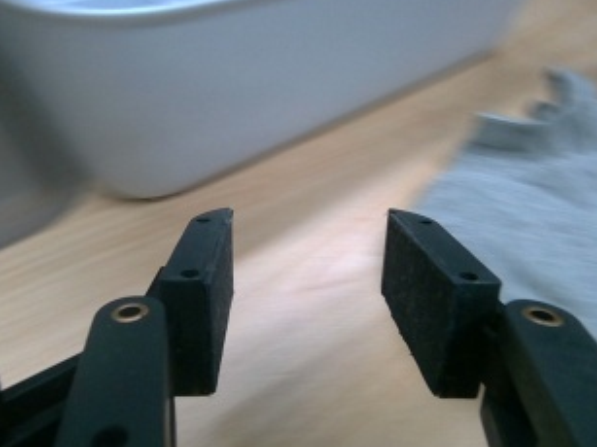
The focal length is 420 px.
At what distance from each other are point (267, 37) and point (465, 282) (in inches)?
4.67

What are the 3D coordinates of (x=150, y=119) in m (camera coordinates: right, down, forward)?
(-0.052, -0.037, 0.146)

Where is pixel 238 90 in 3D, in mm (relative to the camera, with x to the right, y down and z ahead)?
(-23, -51, 160)

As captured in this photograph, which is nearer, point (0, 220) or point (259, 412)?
point (259, 412)

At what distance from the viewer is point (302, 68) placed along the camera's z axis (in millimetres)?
176

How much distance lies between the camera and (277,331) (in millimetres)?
142

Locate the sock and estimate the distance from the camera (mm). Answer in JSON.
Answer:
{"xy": [559, 208], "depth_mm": 199}

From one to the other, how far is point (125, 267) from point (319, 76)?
0.114m

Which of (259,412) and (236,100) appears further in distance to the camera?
(236,100)

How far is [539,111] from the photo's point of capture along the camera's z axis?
254 millimetres

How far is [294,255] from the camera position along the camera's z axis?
165mm

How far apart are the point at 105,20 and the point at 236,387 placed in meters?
0.115

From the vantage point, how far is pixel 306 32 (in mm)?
164

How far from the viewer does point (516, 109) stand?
0.838 ft

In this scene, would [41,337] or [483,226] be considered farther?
[483,226]

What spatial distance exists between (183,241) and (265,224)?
8.9 cm

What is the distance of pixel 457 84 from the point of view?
0.269 metres

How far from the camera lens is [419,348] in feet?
0.285
